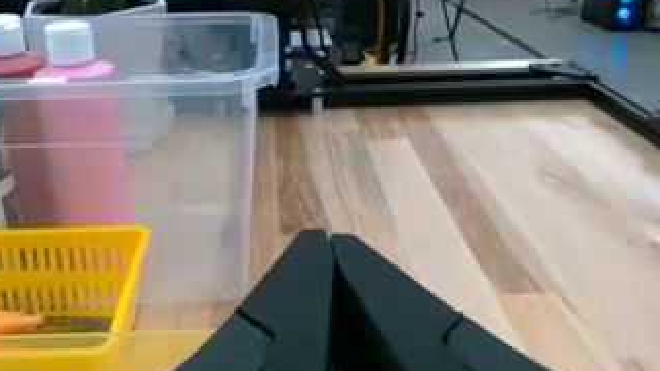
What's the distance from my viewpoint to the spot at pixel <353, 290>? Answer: 8.3 centimetres
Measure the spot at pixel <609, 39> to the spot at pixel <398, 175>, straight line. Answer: 426.9 centimetres
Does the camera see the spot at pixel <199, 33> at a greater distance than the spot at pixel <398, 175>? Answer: No
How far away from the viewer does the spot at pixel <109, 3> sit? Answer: 59.4 centimetres
